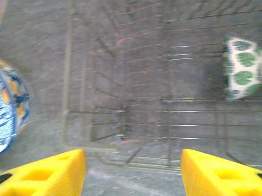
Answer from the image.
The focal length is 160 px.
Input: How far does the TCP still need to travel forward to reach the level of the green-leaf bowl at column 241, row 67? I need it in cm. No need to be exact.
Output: 16 centimetres.
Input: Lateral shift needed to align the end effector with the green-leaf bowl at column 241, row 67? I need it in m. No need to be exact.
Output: Approximately 0.16 metres right.
